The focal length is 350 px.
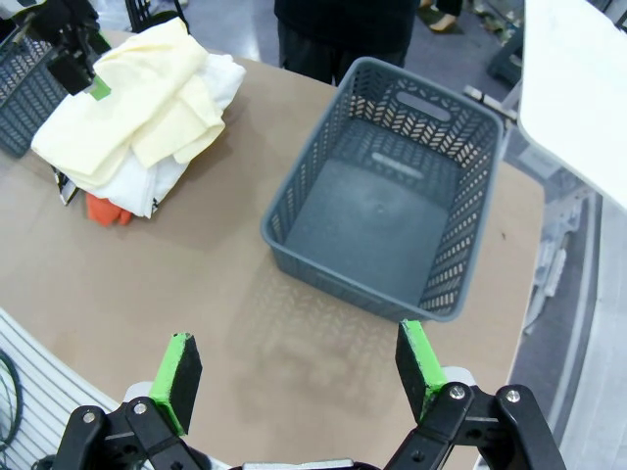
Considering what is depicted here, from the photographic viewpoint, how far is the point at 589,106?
0.656 m

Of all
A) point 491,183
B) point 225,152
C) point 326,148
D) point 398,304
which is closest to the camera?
point 398,304

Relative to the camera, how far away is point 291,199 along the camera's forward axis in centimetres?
42.0

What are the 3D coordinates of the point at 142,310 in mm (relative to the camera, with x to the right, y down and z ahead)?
(-230, 89, 437)

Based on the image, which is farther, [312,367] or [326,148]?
[326,148]

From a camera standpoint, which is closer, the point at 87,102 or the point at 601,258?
the point at 87,102

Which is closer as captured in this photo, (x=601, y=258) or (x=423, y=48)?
(x=601, y=258)

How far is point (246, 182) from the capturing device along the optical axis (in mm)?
506

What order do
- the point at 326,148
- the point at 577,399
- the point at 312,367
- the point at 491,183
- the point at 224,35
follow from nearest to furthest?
the point at 491,183, the point at 312,367, the point at 326,148, the point at 577,399, the point at 224,35

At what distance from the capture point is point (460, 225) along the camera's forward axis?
17.48 inches

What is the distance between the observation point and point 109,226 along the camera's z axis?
469mm

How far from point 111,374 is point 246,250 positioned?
257 millimetres

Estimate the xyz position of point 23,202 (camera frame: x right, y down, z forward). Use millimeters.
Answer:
(-508, -75, 471)

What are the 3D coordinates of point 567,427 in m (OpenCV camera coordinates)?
(1.127, 0.811, 1.140)

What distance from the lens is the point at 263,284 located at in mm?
461

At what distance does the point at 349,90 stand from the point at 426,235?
232 millimetres

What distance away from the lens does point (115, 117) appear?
37.8 cm

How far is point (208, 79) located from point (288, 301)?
0.328 metres

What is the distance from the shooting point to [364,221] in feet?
1.628

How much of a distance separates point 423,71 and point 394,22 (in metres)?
1.366

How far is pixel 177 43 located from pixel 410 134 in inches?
15.08

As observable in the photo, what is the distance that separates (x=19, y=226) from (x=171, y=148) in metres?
0.333

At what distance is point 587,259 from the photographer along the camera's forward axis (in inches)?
57.74
